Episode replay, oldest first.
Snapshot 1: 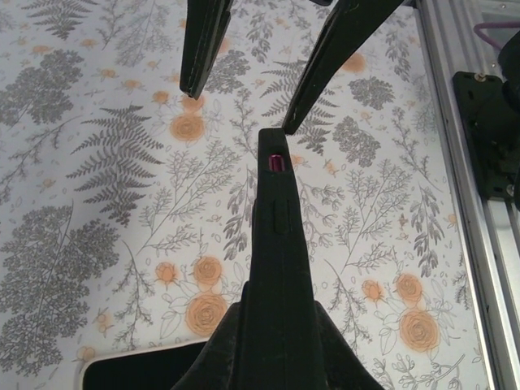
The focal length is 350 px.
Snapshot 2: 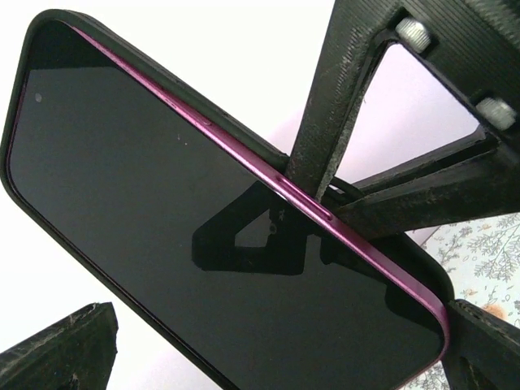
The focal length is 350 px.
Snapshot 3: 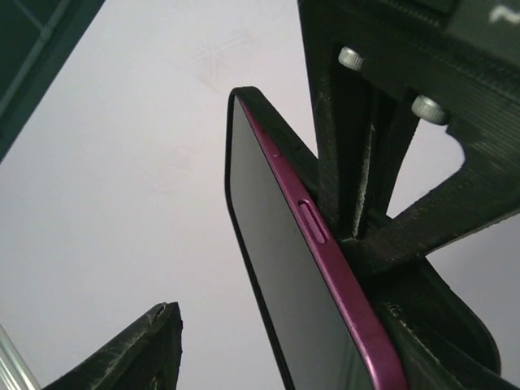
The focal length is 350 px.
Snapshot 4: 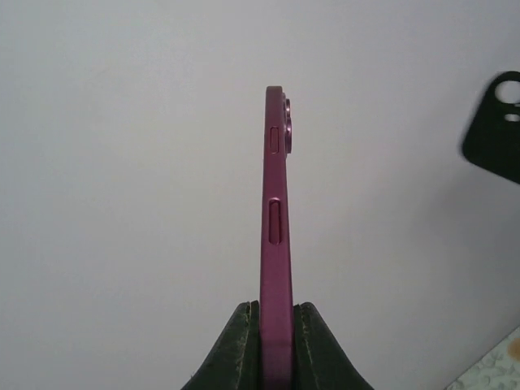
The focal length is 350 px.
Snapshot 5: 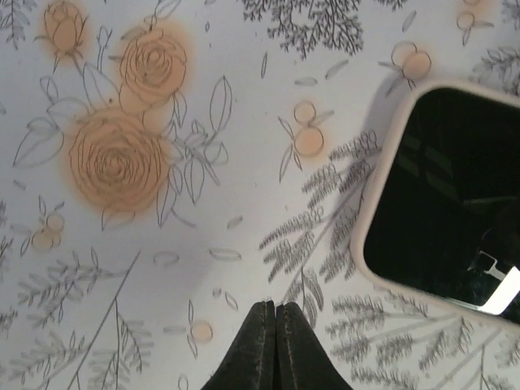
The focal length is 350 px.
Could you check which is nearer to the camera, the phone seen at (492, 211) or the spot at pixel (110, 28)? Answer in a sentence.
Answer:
Weighing the phone seen at (492, 211) against the spot at pixel (110, 28) for camera distance, the nearer is the phone seen at (492, 211).
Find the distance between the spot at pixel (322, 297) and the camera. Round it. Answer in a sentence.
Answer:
The spot at pixel (322, 297) has a depth from the camera of 14 cm.
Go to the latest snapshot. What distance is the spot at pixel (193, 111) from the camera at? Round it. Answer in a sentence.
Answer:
From the look of it, the spot at pixel (193, 111) is 14 cm from the camera.
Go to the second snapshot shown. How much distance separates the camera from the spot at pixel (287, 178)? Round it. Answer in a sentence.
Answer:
The spot at pixel (287, 178) lies at roughly 9 cm from the camera.
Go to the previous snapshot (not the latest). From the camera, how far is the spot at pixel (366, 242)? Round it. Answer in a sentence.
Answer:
Measured from the camera, the spot at pixel (366, 242) is 50 cm away.
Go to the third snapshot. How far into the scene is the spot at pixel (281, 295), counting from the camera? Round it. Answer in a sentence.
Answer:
The z-distance from the camera to the spot at pixel (281, 295) is 13 cm.
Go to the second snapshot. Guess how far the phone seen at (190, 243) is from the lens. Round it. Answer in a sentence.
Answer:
The photo places the phone seen at (190, 243) at a depth of 11 cm.
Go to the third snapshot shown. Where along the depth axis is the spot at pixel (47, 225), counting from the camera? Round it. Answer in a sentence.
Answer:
From the look of it, the spot at pixel (47, 225) is 62 cm from the camera.
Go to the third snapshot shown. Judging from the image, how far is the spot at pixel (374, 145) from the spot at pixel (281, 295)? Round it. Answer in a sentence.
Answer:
The distance separating the spot at pixel (374, 145) and the spot at pixel (281, 295) is roughly 7 cm.
